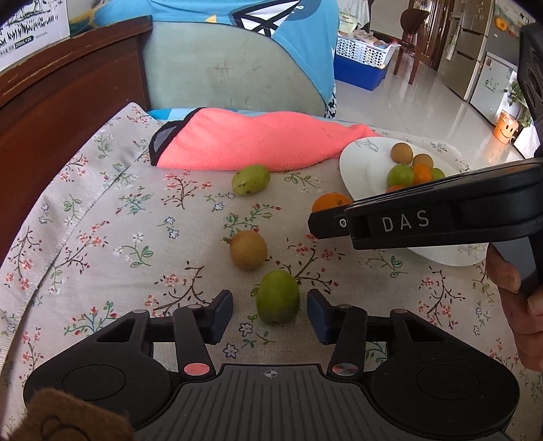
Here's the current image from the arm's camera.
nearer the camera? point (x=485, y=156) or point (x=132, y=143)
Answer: Point (x=132, y=143).
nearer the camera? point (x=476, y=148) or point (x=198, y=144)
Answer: Point (x=198, y=144).
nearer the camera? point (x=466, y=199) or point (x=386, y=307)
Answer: Point (x=466, y=199).
